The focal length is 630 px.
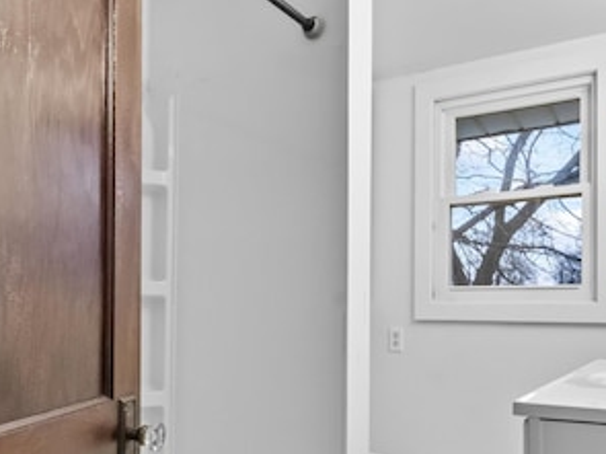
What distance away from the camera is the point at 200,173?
6.76ft

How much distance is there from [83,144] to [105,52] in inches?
5.5

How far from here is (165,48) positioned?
2.20m

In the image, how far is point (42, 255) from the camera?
2.23 feet

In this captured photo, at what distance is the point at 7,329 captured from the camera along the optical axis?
627 millimetres

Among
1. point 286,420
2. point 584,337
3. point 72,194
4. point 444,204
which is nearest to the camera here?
point 72,194

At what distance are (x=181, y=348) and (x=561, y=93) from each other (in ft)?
6.07

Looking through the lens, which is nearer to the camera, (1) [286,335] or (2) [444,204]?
(1) [286,335]

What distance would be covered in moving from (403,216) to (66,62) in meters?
2.30

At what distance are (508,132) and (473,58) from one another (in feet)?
1.15

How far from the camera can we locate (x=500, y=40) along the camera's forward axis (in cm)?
264

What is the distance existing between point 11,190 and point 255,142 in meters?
1.33

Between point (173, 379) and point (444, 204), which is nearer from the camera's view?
point (173, 379)

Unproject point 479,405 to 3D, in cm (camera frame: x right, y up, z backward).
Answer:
(76, -77, -261)

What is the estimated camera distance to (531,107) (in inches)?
108

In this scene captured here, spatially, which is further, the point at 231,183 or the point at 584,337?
the point at 584,337

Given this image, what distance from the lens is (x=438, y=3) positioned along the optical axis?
2.37 metres

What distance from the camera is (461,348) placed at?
8.82ft

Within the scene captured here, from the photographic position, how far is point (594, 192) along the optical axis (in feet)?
8.31

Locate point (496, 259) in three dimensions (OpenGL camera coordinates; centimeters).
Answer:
(85, -15, -276)

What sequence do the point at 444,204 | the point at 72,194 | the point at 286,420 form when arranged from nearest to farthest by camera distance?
1. the point at 72,194
2. the point at 286,420
3. the point at 444,204

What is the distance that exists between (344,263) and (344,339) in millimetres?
211

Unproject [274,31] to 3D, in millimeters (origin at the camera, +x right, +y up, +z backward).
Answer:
(-84, 568, -1950)
